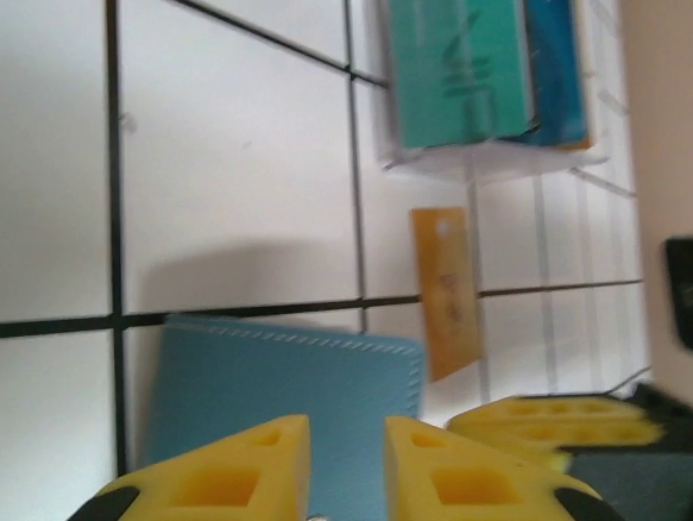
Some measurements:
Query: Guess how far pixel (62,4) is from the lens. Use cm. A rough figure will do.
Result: Maybe 12 cm.
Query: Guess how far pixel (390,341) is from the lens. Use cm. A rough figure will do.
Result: Maybe 13 cm.
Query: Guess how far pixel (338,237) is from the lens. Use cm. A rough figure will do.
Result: Maybe 19 cm.
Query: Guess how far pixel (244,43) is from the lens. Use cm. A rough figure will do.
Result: Maybe 17 cm.
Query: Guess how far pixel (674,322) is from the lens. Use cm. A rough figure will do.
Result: Maybe 17 cm.
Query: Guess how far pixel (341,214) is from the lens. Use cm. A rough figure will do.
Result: Maybe 19 cm.
